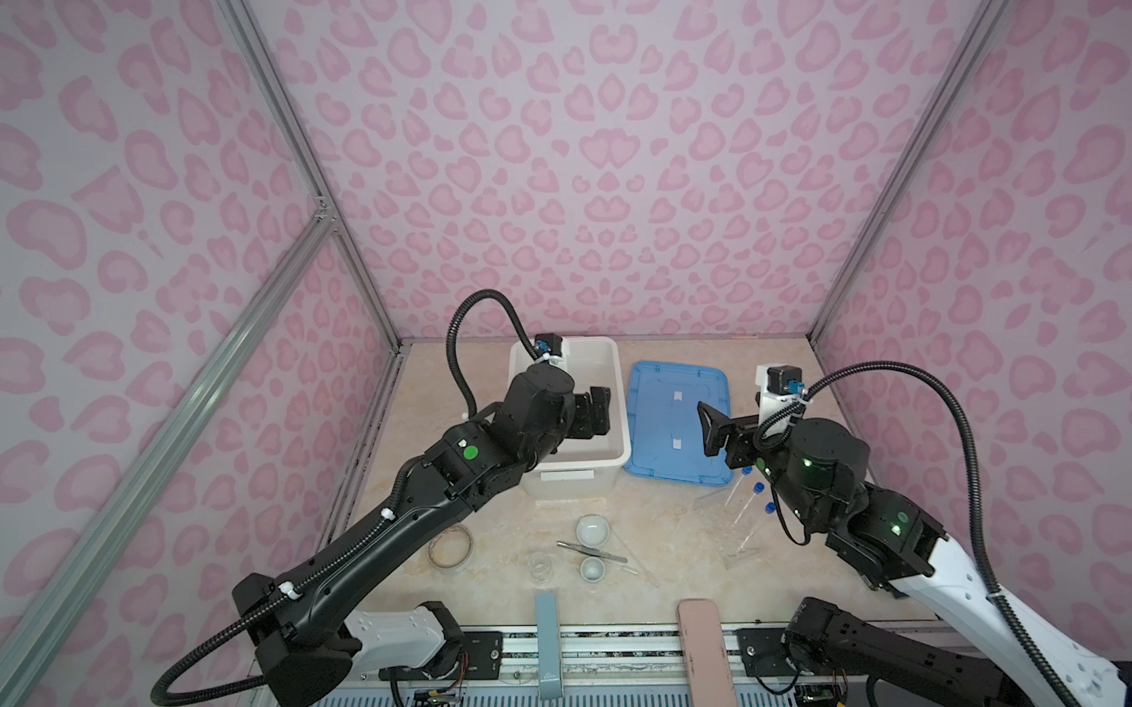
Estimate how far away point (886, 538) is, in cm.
43.3
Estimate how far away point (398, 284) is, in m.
1.125
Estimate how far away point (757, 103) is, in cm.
82.9
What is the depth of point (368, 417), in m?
1.128
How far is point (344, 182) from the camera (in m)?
0.922
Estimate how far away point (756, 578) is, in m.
0.833
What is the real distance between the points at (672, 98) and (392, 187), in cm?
59.3
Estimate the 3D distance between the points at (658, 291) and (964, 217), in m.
0.608
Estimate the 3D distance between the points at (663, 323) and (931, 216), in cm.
61.1
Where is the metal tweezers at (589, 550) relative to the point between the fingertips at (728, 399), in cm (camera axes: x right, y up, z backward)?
-20.3, -30.4, -20.3
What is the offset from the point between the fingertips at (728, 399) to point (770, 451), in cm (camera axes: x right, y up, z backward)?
1.5, -5.7, 11.1
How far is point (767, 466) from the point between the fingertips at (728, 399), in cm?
13.8
